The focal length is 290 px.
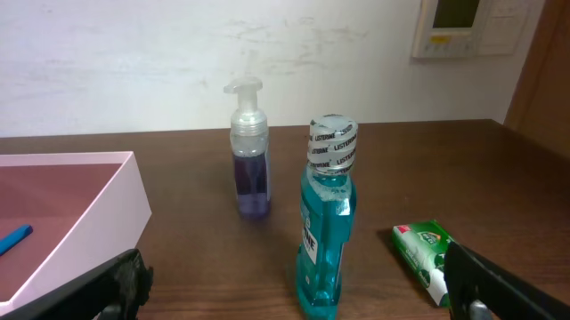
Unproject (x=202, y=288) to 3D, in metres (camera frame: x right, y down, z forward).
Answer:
(-0.077, 0.125, 0.278)

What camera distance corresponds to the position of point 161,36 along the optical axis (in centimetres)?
52.7

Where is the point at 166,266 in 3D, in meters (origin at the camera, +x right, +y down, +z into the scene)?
(-0.121, 0.113, 0.302)

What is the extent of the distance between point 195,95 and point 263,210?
0.329 metres

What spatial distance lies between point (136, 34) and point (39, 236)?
0.368 meters

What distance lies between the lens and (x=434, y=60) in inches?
23.54

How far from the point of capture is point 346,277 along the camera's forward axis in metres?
0.289

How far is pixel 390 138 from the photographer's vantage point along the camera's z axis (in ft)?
1.905

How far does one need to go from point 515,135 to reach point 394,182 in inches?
14.16

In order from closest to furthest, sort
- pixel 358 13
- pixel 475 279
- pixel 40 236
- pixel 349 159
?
pixel 475 279, pixel 349 159, pixel 40 236, pixel 358 13

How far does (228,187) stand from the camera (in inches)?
16.93

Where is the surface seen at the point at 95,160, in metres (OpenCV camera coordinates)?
(-0.213, 0.002, 0.327)

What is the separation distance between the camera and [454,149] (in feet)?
1.763

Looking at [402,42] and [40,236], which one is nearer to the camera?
[40,236]

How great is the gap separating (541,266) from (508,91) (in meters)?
0.500

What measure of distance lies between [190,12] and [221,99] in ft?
0.543

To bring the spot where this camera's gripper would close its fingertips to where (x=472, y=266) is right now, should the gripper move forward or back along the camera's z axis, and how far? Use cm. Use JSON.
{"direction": "back", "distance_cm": 2.0}

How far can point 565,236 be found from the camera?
1.116ft

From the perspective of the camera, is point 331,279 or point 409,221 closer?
point 331,279

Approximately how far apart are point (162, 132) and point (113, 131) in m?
0.105

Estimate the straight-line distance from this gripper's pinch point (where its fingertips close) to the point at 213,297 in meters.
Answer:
0.210

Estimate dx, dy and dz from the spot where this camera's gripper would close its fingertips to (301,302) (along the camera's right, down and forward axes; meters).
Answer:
(0.017, 0.093, 0.161)

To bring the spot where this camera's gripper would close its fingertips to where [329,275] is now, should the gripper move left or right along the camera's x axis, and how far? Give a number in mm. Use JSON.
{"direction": "right", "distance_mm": 35}

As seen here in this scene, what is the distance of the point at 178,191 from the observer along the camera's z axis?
0.421 meters

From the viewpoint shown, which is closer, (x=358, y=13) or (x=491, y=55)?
(x=358, y=13)

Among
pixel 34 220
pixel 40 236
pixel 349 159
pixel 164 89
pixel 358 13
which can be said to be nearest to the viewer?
pixel 349 159

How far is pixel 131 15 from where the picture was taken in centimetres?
50.6
